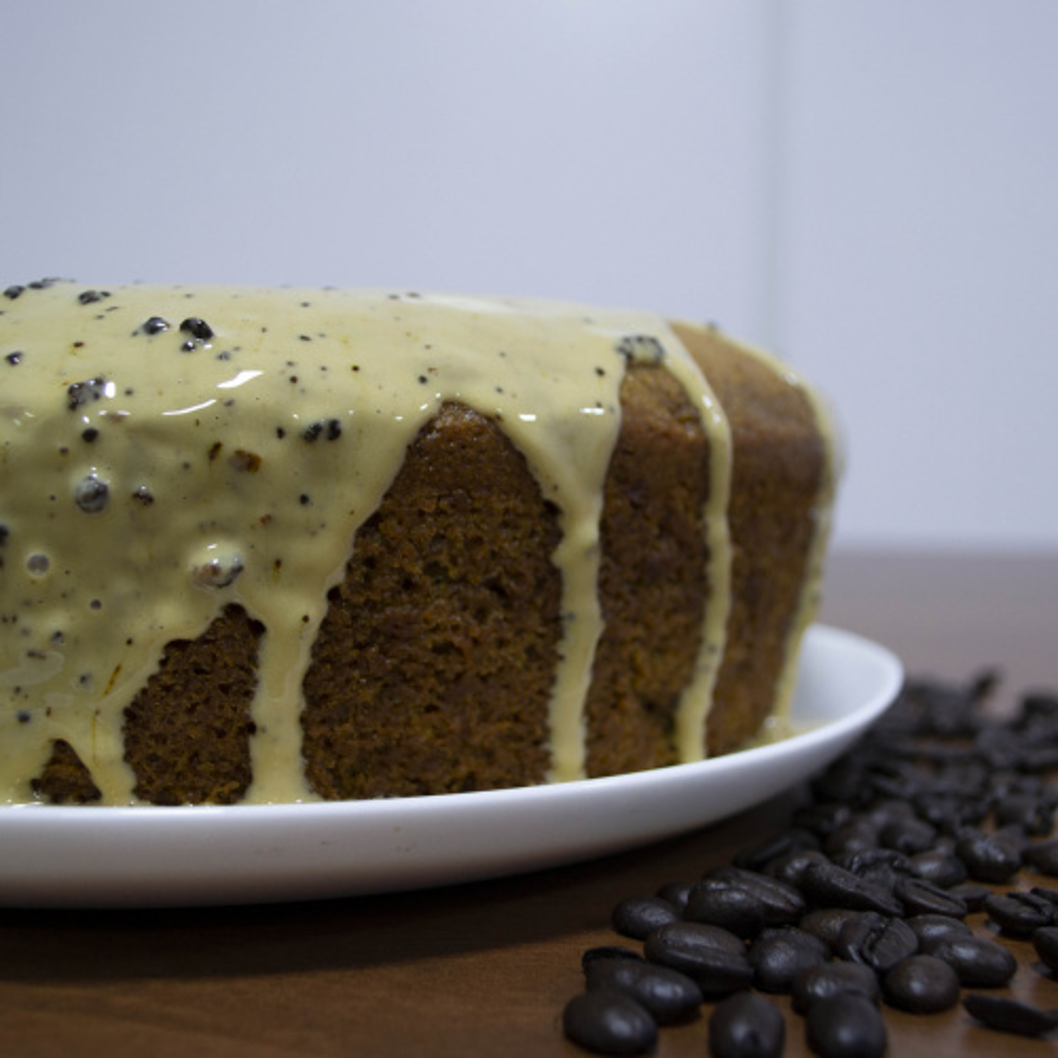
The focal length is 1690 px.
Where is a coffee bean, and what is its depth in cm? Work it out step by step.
Position in the image: (648, 987)
Edge pixels: (589, 968), (701, 1004)
Size in pixels = sqrt((701 - 589)^2 + (1004 - 968)^2) = 118 px
Real size ≈ 1.1 cm
Depth = focal length * real size / size in pixels = 1690 * 1.1 / 118 = 15.8 cm
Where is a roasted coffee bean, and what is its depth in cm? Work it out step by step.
Position in the image: (701, 955)
Edge pixels: (650, 934), (752, 976)
Size in pixels = sqrt((752 - 650)^2 + (976 - 934)^2) = 110 px
Real size ≈ 1.1 cm
Depth = focal length * real size / size in pixels = 1690 * 1.1 / 110 = 16.9 cm
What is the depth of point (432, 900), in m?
0.19
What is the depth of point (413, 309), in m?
0.20
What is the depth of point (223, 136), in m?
0.22
